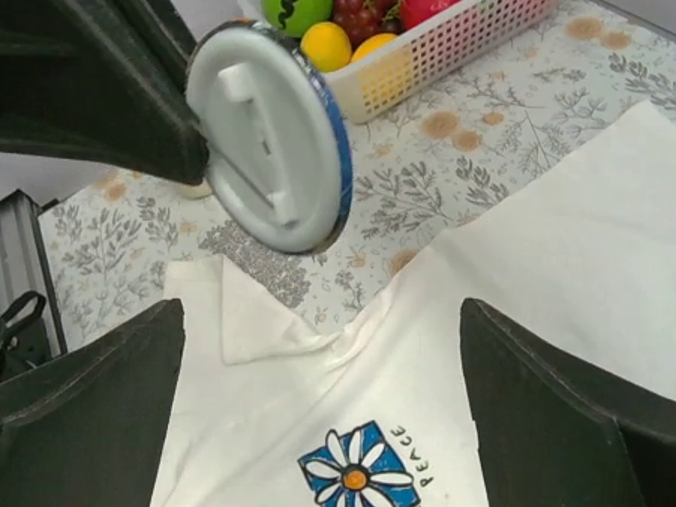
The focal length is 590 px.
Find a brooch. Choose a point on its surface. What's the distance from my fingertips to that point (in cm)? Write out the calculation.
Where the fingertips would meet: at (320, 313), depth ≈ 14.9 cm
Brooch: at (270, 156), depth ≈ 10.2 cm
Ahead = object depth − fingertip depth = 10.2 − 14.9 = -4.7 cm
Right of the fingertips ≈ -0.8 cm
Down from the fingertips ≈ -3.3 cm
Straight-line distance = √(ahead² + right² + down²) = √((-4.7)² + (-0.8)² + (-3.3)²) = 5.8 cm
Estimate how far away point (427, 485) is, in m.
0.43
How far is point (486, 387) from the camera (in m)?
0.13
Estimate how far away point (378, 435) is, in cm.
46.0
